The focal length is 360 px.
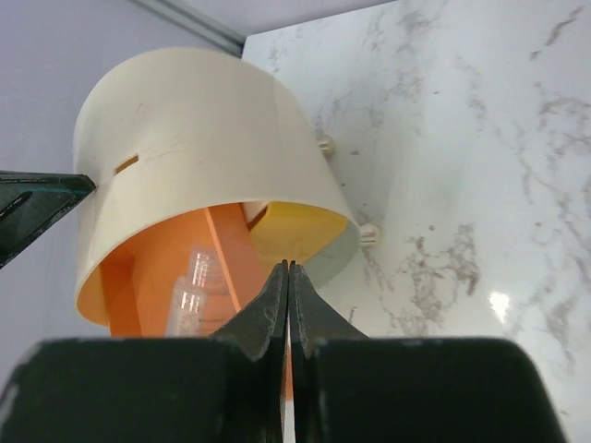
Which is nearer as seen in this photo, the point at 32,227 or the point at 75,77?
the point at 32,227

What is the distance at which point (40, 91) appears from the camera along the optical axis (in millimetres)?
486

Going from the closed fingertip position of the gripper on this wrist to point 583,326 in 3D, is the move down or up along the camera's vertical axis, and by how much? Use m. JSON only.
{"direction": "down", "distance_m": 0.051}

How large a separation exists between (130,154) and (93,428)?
0.797 feet

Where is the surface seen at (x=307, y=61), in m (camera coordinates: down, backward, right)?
(-0.216, -0.483, 0.019)

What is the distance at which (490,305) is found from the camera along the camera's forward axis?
0.290 metres

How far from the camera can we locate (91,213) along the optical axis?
0.832 feet

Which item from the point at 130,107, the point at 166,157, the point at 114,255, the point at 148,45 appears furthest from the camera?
the point at 148,45

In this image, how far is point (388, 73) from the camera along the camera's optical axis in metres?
0.389

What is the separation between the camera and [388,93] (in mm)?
386

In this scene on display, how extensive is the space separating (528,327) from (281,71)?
0.437m

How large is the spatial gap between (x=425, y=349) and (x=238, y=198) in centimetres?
19.6

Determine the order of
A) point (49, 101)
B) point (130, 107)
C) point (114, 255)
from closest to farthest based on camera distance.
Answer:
1. point (130, 107)
2. point (114, 255)
3. point (49, 101)

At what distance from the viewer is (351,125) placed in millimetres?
417

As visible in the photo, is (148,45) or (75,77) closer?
(75,77)

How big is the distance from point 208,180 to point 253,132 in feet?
0.210

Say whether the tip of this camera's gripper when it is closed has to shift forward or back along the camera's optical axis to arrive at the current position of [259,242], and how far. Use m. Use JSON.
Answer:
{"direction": "forward", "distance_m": 0.106}

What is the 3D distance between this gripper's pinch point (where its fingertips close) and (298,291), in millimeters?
37

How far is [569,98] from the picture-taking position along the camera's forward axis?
10.58 inches

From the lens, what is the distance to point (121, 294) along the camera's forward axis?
0.342 meters

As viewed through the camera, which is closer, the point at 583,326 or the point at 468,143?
the point at 583,326

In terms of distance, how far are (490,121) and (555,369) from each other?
7.86 inches

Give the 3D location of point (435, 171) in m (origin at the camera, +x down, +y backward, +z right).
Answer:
(-0.048, -0.338, 0.133)

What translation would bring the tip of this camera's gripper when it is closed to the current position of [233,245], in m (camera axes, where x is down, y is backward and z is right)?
(-0.007, -0.066, -0.034)

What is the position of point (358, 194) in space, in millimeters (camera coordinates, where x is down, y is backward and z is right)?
(-31, -398, 71)

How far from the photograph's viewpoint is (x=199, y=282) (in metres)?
0.220

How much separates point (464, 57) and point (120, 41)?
0.479m
